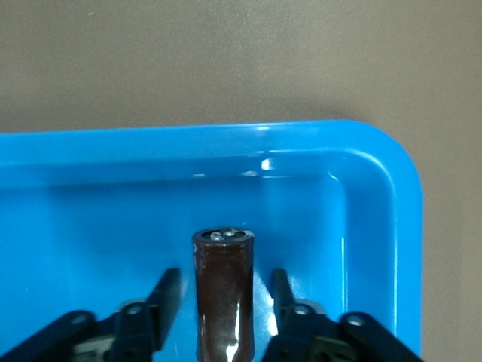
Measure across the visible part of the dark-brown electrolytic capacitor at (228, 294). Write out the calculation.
Real size ≈ 2.5 cm
Opposite edges: (196, 294), (252, 294)
Size in pixels = 252 − 196 = 56 px
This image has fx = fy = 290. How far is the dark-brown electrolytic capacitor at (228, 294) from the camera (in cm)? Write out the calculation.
Distance = focal length × real size / size in pixels = 290 × 2.5 / 56 = 12.9 cm
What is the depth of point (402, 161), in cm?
12.2
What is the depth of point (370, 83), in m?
0.151
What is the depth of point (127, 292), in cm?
15.4
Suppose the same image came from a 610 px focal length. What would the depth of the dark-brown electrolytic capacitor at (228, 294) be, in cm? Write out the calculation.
Distance = focal length × real size / size in pixels = 610 × 2.5 / 56 = 27.2 cm
